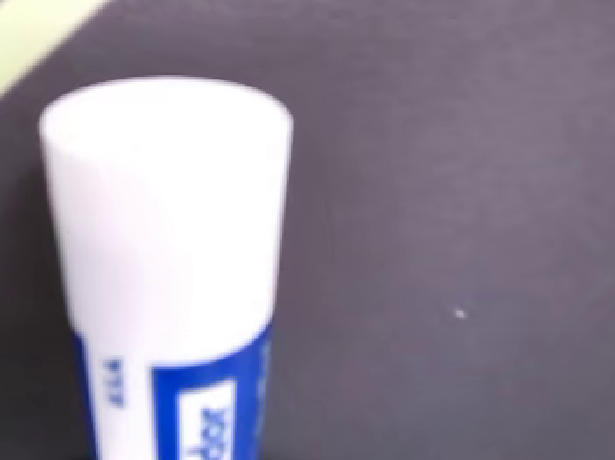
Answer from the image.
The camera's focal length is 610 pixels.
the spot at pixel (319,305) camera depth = 0.08 m
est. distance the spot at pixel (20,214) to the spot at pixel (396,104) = 0.04 m
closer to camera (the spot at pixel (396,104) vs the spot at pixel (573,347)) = the spot at pixel (396,104)
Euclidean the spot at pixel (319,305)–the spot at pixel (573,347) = 0.04 m
